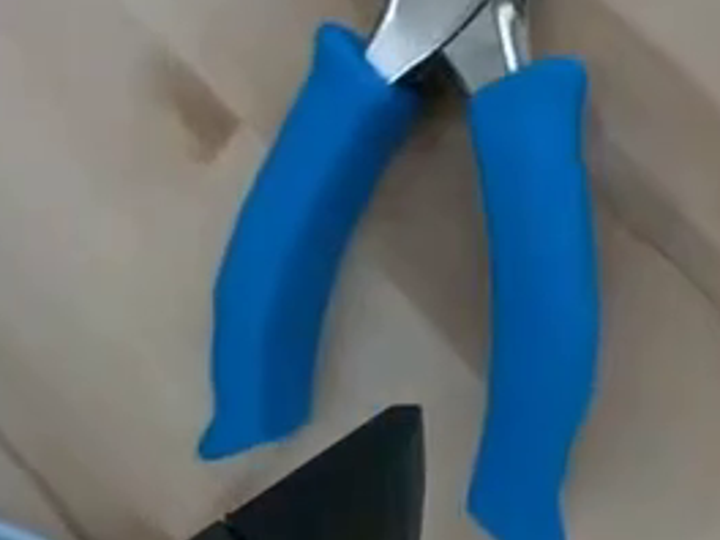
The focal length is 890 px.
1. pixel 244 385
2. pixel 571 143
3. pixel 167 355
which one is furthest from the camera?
pixel 167 355

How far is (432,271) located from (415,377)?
0.02m

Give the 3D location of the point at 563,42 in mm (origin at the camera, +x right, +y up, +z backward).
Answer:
(33, 37, -141)

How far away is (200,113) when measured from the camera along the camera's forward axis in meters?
0.17

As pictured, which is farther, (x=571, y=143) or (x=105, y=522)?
(x=105, y=522)

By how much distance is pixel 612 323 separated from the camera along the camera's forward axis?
14.1 cm

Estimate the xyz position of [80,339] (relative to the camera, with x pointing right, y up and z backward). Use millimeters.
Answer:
(-54, -14, -190)

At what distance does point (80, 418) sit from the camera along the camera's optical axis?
19.2 centimetres

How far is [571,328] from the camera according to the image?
0.12 metres

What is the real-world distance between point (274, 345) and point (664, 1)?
0.08m

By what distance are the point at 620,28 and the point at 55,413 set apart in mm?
135

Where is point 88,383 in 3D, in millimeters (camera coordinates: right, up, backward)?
(-52, -23, -190)

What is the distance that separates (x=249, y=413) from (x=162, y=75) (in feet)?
0.22

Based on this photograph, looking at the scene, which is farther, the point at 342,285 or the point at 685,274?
the point at 342,285

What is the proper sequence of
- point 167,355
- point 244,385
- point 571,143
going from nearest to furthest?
point 571,143
point 244,385
point 167,355

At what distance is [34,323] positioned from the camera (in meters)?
0.20

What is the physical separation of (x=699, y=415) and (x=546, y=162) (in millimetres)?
48

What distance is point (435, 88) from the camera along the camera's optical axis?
0.493 feet

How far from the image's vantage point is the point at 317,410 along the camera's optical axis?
0.547ft

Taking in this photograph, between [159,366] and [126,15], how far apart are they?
6.7 centimetres

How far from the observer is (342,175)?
14.2 cm

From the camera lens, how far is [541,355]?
0.413 feet
